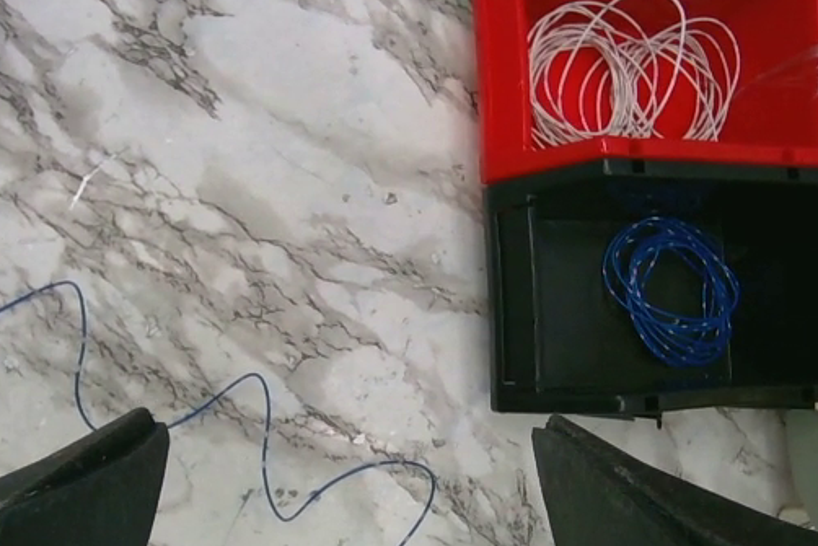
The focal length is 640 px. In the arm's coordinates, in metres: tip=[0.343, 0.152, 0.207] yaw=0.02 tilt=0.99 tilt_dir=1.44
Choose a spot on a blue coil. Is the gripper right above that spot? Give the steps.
Blue coil: at (668, 287)
Where the gripper would land: (280, 423)
Error right in the picture: about 0.231 m
Error up in the picture: about 0.078 m
Picture right, in the arm's axes = (cos(yaw), sin(yaw)) = (cos(0.02), sin(0.02)) = (1.000, 0.020)
Picture up, in the arm's axes = (-sin(yaw), cos(yaw)) = (-0.020, 1.000)
Move = error right * picture right + error up * picture up = 0.231 * (1.000, 0.020) + 0.078 * (-0.020, 1.000) = (0.229, 0.083) m
Target = tip + move = (0.343, 0.152) + (0.229, 0.083) = (0.572, 0.235) m
Distance to move = sqrt(0.229^2 + 0.083^2) = 0.244 m
Lined up (within 0.02 m)? 0.244 >= 0.02, so no
